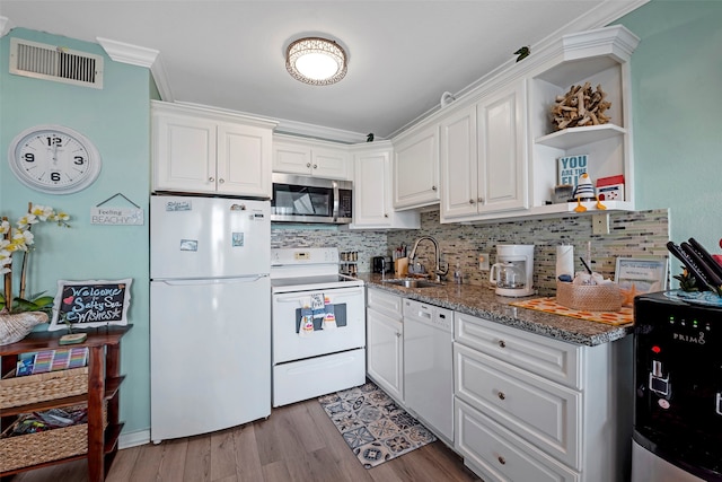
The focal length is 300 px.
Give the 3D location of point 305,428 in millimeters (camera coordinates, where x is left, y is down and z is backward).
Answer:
(373, 1252, -1982)

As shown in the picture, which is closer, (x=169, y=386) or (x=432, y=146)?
(x=169, y=386)

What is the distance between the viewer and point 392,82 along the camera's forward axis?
2.17 meters

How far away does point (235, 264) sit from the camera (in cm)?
199

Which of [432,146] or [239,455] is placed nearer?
[239,455]

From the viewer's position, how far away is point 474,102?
191 cm

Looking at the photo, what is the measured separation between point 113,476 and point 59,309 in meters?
0.94

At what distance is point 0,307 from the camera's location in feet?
4.93

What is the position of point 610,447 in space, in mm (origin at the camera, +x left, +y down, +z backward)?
(-954, 788, -1132)

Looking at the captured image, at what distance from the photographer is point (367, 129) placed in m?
3.06

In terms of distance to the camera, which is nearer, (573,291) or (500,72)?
(573,291)

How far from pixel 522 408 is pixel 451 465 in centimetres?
68

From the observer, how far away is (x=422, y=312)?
1.88m

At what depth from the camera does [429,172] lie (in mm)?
2334

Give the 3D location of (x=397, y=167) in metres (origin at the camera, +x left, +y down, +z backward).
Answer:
(-0.34, -0.68, -2.74)

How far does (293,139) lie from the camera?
2656mm

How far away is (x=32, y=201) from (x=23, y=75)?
27.3 inches

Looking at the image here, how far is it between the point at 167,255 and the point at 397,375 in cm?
173

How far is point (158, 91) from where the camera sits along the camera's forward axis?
2.14m

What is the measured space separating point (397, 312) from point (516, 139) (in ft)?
4.35

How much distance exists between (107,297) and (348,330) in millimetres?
1585
